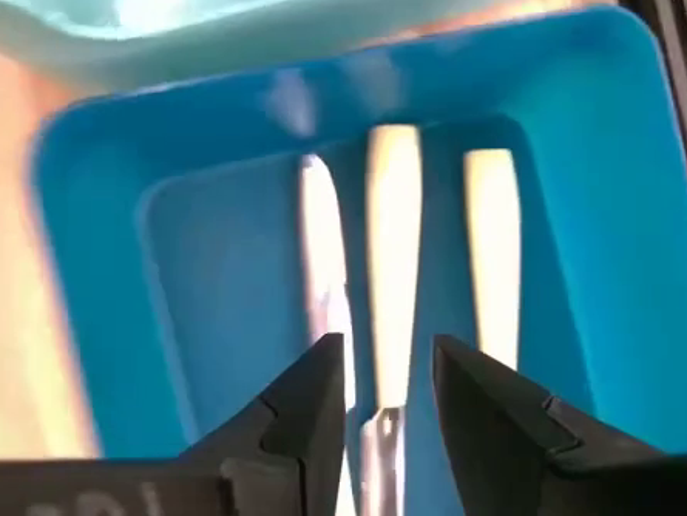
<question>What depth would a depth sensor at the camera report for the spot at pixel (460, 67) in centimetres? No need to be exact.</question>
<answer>Approximately 16 cm.</answer>
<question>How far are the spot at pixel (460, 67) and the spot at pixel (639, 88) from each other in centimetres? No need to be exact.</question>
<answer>Approximately 6 cm.</answer>
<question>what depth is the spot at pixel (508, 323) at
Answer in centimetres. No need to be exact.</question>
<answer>Approximately 19 cm.</answer>
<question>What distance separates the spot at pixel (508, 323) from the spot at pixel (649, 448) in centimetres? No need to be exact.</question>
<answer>Approximately 13 cm.</answer>
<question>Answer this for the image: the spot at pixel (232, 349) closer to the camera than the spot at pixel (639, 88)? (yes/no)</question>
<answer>No.</answer>
